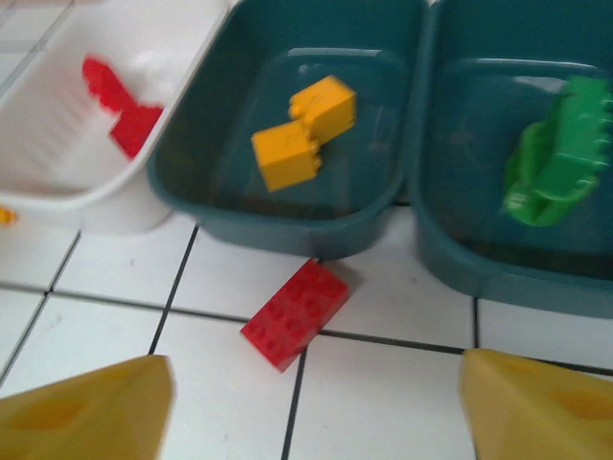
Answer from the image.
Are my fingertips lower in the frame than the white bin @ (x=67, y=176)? Yes.
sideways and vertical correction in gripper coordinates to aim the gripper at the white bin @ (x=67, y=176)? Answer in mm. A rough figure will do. Move the gripper 219 millimetres left and 33 millimetres down.
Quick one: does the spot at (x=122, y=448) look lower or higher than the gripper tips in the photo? The spot at (x=122, y=448) is lower in the photo.
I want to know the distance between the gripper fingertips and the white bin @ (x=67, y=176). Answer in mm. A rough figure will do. Estimated at 341 millimetres.
